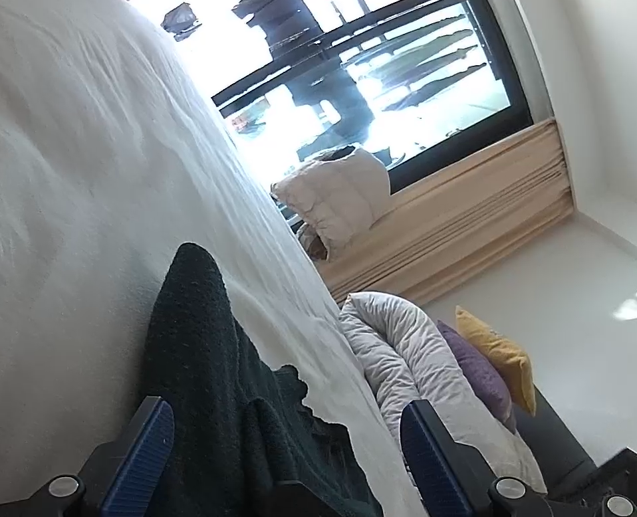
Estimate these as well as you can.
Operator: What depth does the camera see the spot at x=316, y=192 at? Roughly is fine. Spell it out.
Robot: two hundred twenty-six centimetres
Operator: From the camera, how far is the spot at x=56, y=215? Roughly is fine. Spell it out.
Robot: sixteen centimetres
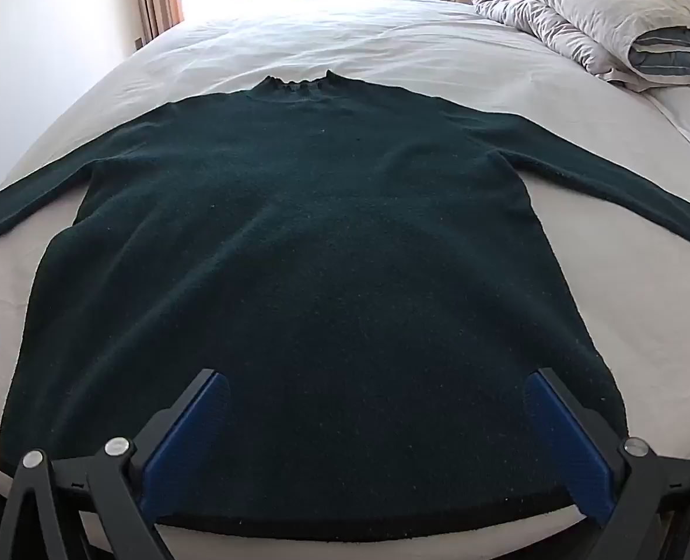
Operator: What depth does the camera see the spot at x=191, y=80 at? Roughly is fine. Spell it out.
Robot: fifty-seven centimetres
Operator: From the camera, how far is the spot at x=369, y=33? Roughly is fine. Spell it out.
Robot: seventy-five centimetres
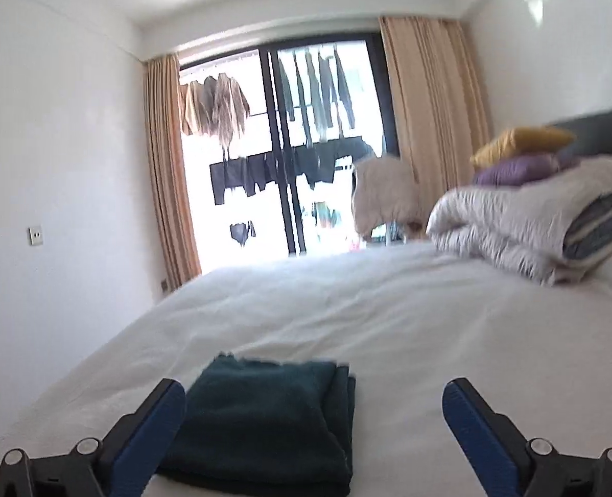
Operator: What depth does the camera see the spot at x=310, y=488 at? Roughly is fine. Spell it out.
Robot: twenty-six centimetres
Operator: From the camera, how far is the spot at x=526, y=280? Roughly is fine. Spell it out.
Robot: eighty-two centimetres
